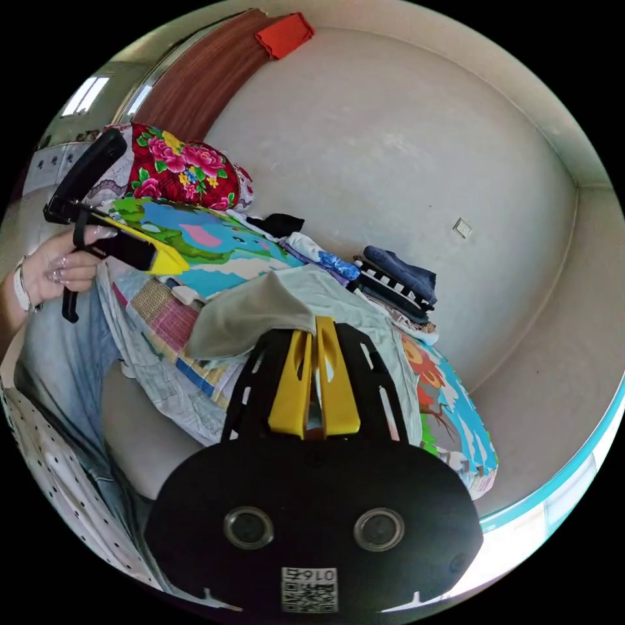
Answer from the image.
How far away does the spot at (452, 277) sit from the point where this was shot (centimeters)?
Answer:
123.8 centimeters
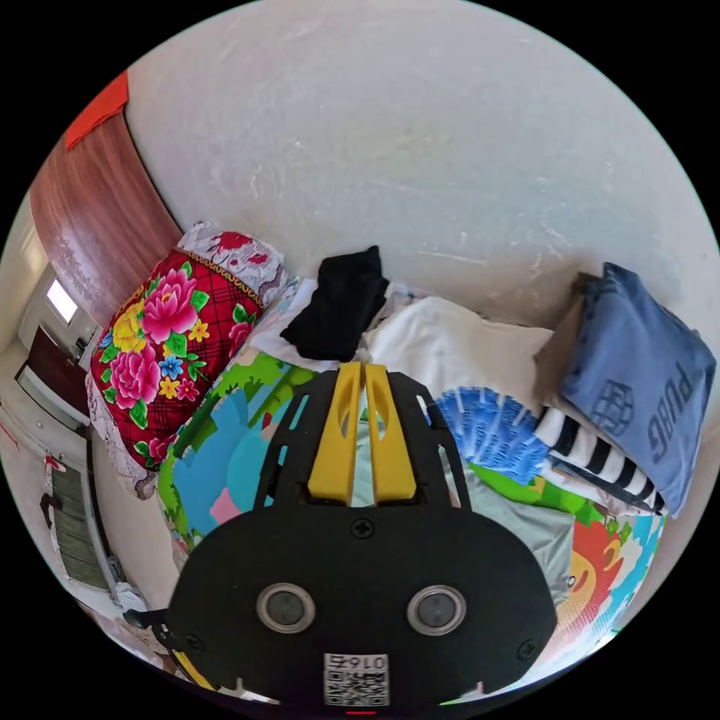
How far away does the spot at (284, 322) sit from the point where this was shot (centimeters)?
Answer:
79.3 centimeters
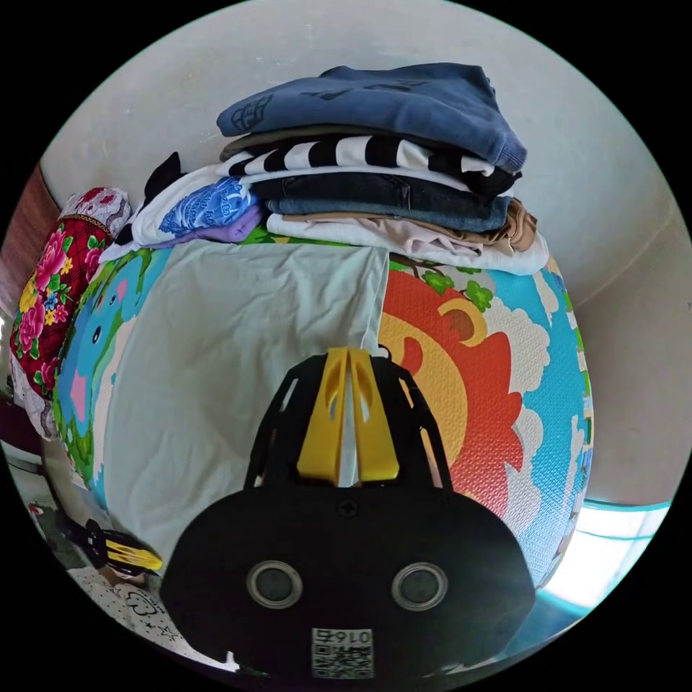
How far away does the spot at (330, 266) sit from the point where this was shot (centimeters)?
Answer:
34.1 centimeters
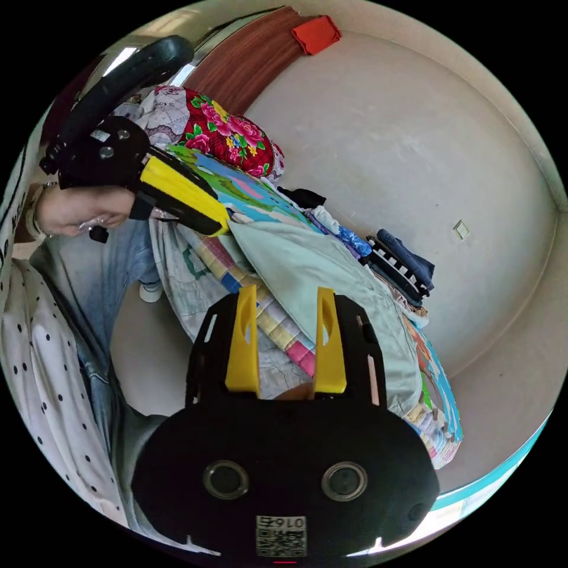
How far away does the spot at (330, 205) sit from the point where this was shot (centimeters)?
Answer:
132.6 centimeters
